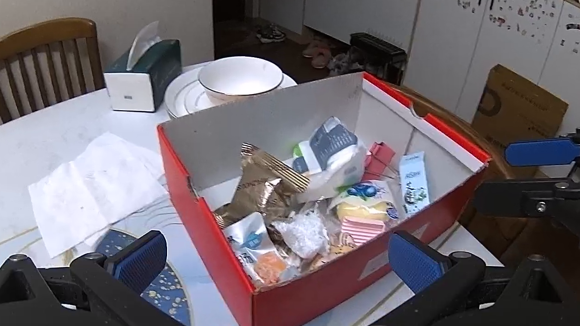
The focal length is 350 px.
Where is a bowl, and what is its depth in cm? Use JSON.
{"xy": [236, 77], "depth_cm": 50.4}
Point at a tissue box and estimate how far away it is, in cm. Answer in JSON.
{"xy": [139, 88], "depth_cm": 52.1}
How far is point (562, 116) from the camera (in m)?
1.237
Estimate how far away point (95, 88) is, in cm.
109.6
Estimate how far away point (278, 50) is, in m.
2.703
